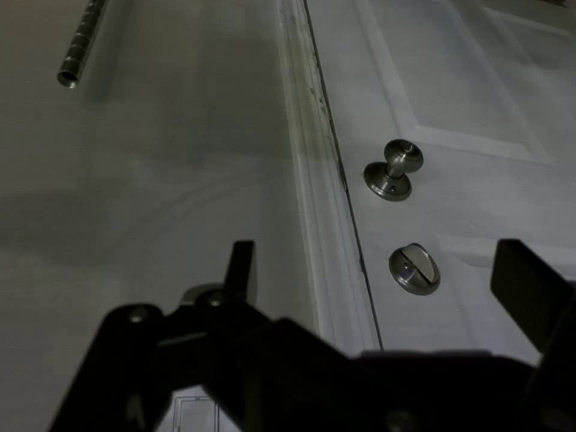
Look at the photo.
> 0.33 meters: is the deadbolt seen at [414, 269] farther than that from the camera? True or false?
true
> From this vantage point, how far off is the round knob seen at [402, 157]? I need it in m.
approx. 0.556 meters
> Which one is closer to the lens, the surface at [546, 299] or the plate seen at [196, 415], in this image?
the surface at [546, 299]
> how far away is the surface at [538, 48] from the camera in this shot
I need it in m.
approx. 1.110 meters
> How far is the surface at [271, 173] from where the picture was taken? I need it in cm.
approx. 54.6 centimeters
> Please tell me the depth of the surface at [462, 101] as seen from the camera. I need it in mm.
approx. 814 millimeters
